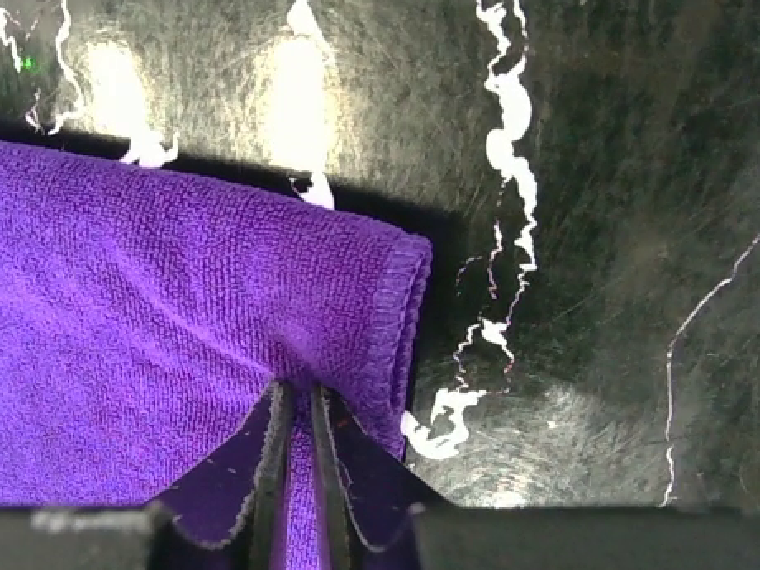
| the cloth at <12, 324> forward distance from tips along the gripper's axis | 2.2 centimetres. |
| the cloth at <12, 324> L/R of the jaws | Left. |
